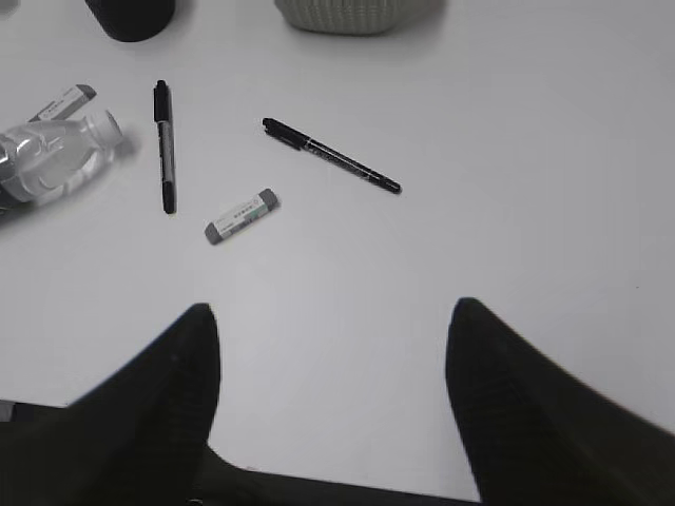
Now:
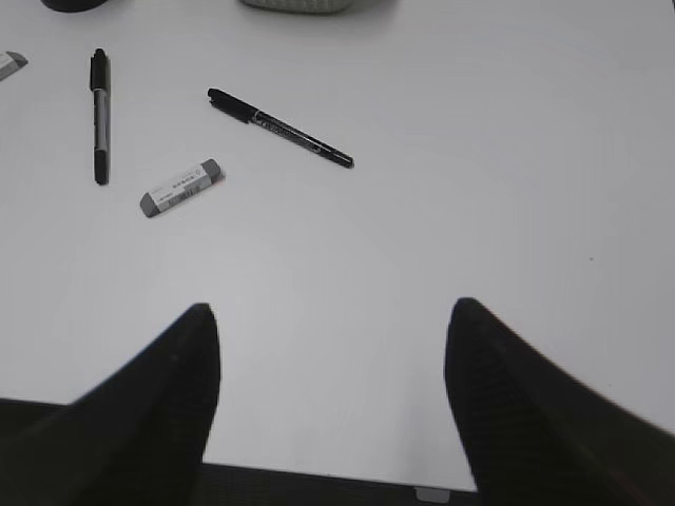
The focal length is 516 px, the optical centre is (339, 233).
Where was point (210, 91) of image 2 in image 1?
[264, 120]
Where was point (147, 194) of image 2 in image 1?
[211, 224]
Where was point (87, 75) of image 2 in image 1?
[151, 107]
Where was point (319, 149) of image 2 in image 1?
[368, 176]
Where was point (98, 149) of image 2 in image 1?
[165, 180]
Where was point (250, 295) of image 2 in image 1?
[307, 321]
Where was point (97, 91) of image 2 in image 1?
[161, 123]
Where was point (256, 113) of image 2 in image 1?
[308, 141]
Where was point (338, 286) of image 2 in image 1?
[388, 312]
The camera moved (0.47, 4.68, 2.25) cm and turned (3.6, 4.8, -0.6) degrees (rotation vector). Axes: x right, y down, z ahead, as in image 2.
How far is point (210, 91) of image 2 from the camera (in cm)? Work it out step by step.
Same point in image 1: (264, 120)
Lens distortion: small
Corrected for the turn = (264, 120) rotated by (-3.6, -4.8, 0.6) degrees = (221, 151)
Disparity in y = 151 - 91 = 60 px
Pixels from centre = 151 - 233 = -82 px
Depth = (focal length × move down - pixels from centre × move ahead) / disparity = (516 × 4.68 - (-82) × 2.25) / 60 = (2414.88 - (-184.5)) / 60 = 2599.38 / 60 = 43.3 cm
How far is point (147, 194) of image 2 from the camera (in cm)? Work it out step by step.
Same point in image 1: (211, 224)
Lens distortion: small
Corrected for the turn = (211, 224) rotated by (-3.6, -4.8, 0.6) degrees = (164, 255)
Disparity in y = 255 - 194 = 61 px
Pixels from centre = 255 - 233 = 22 px
Depth = (focal length × move down - pixels from centre × move ahead) / disparity = (516 × 4.68 - 22 × 2.25) / 61 = (2414.88 - 49.5) / 61 = 2365.38 / 61 = 38.8 cm
